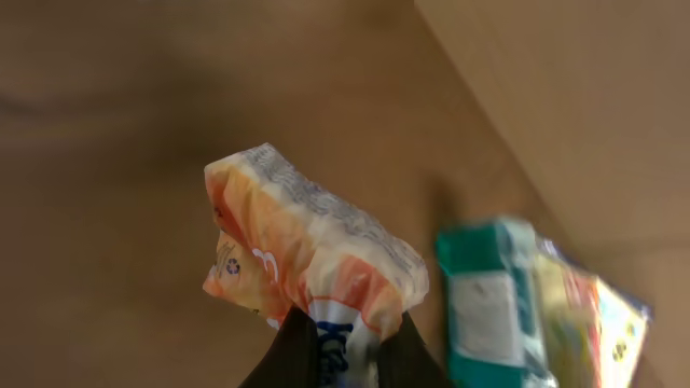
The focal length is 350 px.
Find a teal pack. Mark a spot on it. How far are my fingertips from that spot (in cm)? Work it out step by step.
Where the fingertips would meet: at (341, 321), depth ≈ 9.5 cm
Teal pack: at (497, 349), depth ≈ 22.8 cm
Forward = object depth − fingertip depth = 22.8 − 9.5 = 13.3 cm
Right of the fingertips ≈ 10.3 cm
Down from the fingertips ≈ 6.9 cm
Distance = √(forward² + right² + down²) = √(13.3² + 10.3² + 6.9²) = 18.2 cm
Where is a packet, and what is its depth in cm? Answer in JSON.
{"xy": [313, 258], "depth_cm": 7.7}
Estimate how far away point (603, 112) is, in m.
0.31
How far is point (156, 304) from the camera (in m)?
0.20
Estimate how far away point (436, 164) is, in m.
0.33
